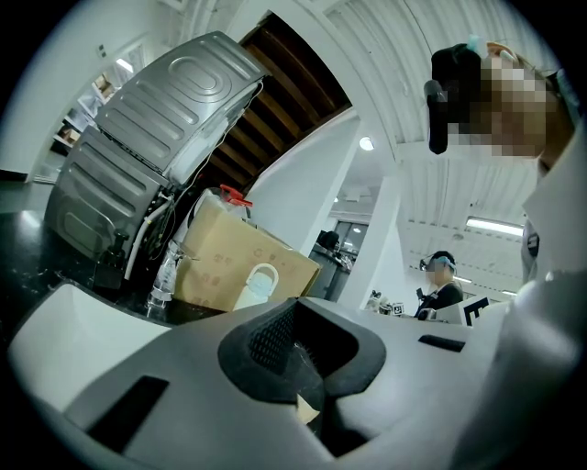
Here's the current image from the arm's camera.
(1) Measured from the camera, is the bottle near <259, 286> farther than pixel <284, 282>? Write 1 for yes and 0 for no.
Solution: 0
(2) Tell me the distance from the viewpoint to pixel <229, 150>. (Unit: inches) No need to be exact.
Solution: Roughly 66 in
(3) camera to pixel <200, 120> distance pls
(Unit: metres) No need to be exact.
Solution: Roughly 0.46 m
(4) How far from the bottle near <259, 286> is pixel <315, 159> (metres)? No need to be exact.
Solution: Roughly 1.42 m
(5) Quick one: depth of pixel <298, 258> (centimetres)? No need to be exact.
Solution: Roughly 59 cm
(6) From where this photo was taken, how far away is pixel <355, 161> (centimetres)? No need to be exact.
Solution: Roughly 430 cm
